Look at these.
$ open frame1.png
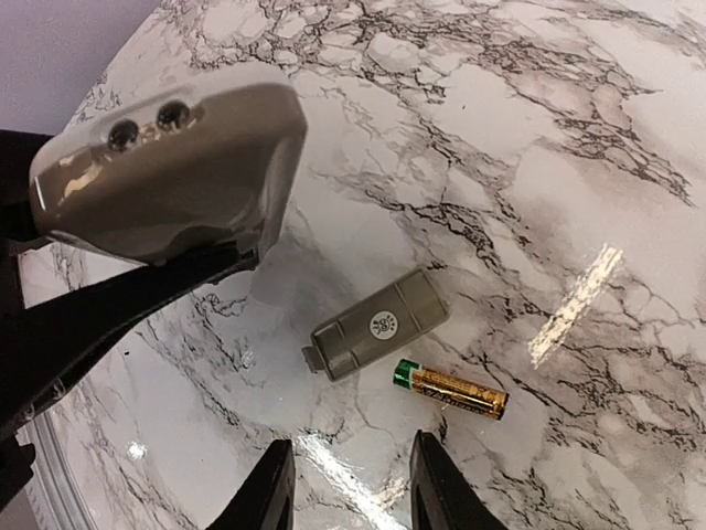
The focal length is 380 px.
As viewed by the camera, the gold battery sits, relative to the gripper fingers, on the right.
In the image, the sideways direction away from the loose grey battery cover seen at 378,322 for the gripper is left.
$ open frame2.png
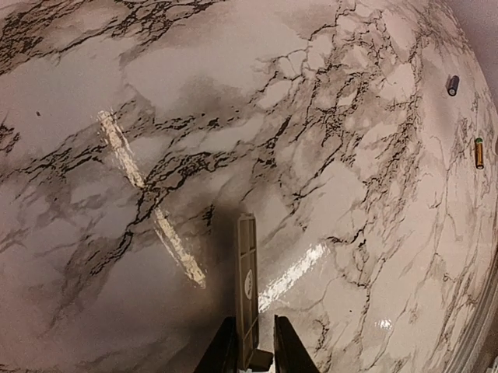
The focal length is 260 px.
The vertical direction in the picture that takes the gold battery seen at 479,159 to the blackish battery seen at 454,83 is up.
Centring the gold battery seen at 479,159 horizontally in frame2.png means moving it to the left.
